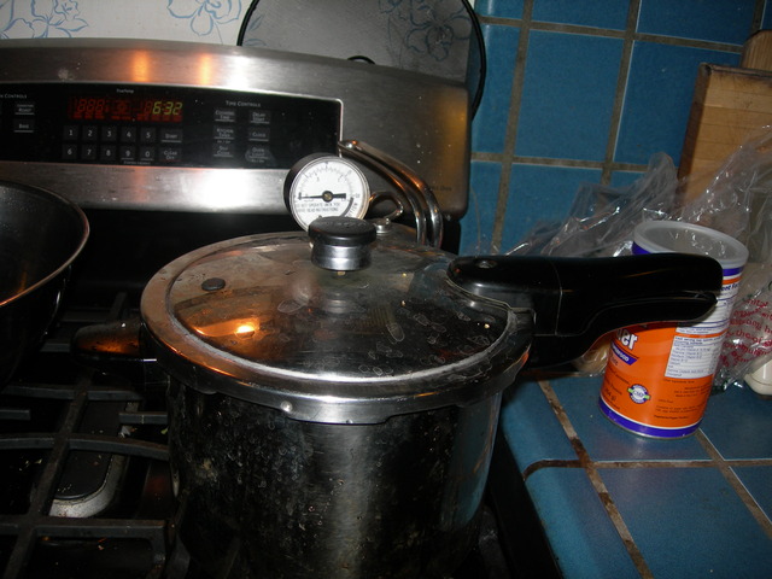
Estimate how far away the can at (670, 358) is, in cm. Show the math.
Edges: (692, 223), (646, 437)
Actual size ≈ 21.2 cm
Size in pixels = √((692 − 646)² + (437 − 223)²) = 219 px
Focal length ≈ 850 px
Depth = focal length × actual size / size in pixels = 850 × 21.2 / 219 = 82.3 cm
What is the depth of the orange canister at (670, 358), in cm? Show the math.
Edges: (696, 224), (639, 434)
Actual size ≈ 21.2 cm
Size in pixels = √((696 − 639)² + (434 − 224)²) = 218 px
Depth = focal length × actual size / size in pixels = 850 × 21.2 / 218 = 82.7 cm
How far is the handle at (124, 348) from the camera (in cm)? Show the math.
Edges: (71, 351), (154, 351)
Actual size ≈ 4.8 cm
Size in pixels = 154 − 71 = 83 px
Depth = focal length × actual size / size in pixels = 850 × 4.8 / 83 = 49.2 cm
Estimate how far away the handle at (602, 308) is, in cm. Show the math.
Edges: (449, 279), (722, 278)
Actual size ≈ 18.3 cm
Size in pixels = √((722 − 449)² + (279 − 278)²) = 273 px
Depth = focal length × actual size / size in pixels = 850 × 18.3 / 273 = 57.0 cm
